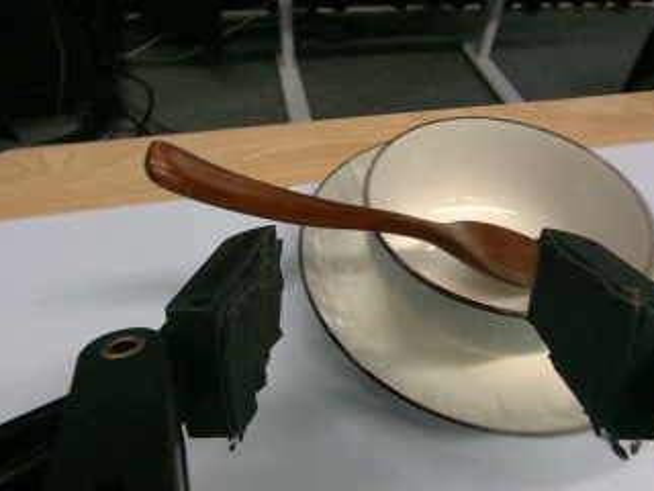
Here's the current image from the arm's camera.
Could you estimate how far the wooden spoon at (342, 215) is from the camera (meters)? Format: JSON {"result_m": 0.150}
Any idea how far the bowl at (505, 195) is from the wooden spoon at (342, 215) (meters)? Format: JSON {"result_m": 0.104}
What's the depth of pixel (56, 363) in this frame (meters)? Format: JSON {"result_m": 0.204}
Pixel (417, 25) vs pixel (103, 201): how much deeper into the scene is the first (meters)? Format: JSON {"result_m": 1.579}
Find the real distance, not the image one, between the saucer at (413, 369) and pixel (56, 363). Use meters. Format: JSON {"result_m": 0.156}
